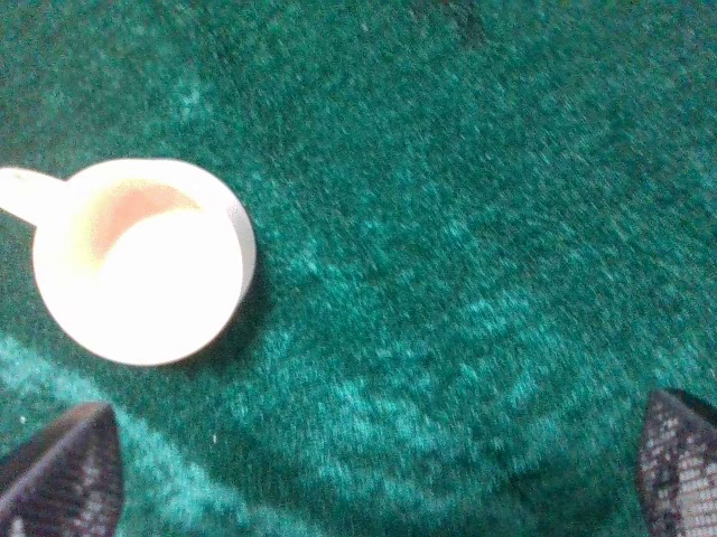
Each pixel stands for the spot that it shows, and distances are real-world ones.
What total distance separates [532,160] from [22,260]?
170mm

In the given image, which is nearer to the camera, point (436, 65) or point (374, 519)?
point (436, 65)

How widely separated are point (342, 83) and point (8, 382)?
149 millimetres

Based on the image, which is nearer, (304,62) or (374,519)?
(304,62)

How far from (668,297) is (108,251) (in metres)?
0.185

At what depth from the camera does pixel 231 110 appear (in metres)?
0.219

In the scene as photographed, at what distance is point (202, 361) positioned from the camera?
0.231m

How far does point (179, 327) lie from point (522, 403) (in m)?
0.118

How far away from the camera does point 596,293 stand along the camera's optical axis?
0.759ft

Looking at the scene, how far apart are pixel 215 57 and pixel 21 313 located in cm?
10.6

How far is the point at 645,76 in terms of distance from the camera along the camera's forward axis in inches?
8.69

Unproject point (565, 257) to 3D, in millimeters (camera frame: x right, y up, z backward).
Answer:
(68, 4, -229)

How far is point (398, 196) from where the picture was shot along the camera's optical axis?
0.225m

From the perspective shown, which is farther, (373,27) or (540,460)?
(540,460)

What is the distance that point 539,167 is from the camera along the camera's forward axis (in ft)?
0.736

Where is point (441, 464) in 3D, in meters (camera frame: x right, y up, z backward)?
(0.028, -0.068, -0.239)

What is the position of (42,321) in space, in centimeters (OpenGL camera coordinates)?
(-10.6, -1.7, -22.8)

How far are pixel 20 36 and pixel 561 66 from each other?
17.0cm

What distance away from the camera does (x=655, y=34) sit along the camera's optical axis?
219 mm

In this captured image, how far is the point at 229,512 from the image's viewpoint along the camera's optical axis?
0.787 feet

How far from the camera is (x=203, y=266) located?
0.722 feet
